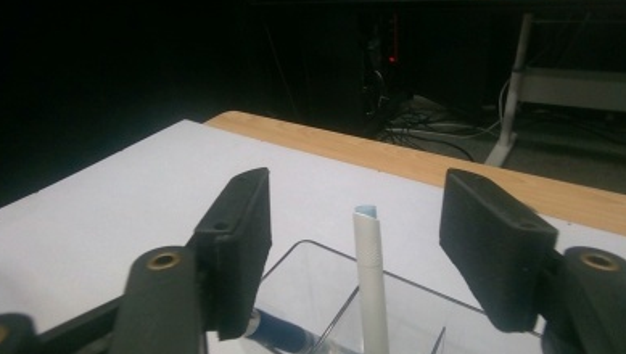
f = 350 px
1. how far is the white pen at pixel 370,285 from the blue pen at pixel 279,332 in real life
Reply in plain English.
Around 4.8 cm.
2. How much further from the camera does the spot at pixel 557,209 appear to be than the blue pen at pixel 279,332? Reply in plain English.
Approximately 22.2 cm.
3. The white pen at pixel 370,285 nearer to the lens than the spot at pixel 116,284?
Yes
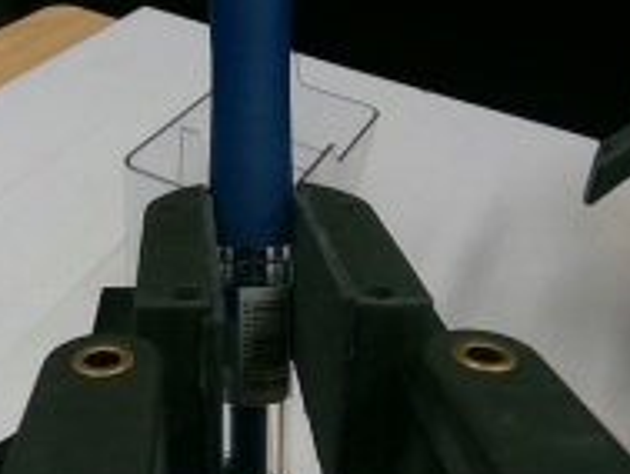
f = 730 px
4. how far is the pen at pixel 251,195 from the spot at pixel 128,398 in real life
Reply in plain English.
Around 3.8 cm.
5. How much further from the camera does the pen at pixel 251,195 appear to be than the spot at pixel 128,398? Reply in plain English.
Approximately 3.1 cm.
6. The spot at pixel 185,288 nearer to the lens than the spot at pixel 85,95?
Yes
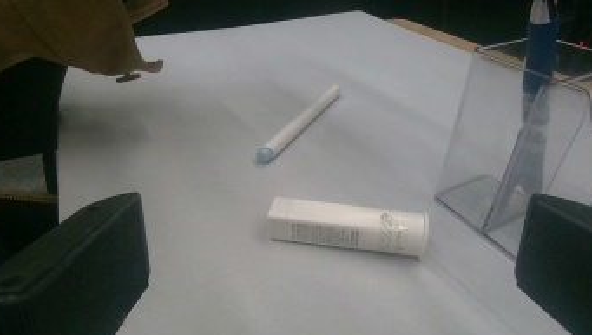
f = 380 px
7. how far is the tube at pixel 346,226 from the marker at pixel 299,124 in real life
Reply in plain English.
Around 14.0 cm.
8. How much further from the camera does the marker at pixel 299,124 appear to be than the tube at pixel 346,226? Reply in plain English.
Approximately 11.9 cm.
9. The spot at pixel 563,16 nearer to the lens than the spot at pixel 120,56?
No
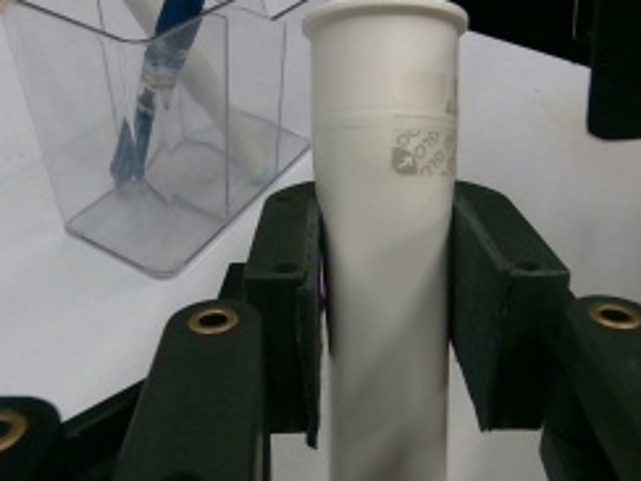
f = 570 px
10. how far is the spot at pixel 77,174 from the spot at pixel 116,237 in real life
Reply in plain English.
Around 2.9 cm.
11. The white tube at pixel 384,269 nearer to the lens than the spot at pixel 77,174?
Yes
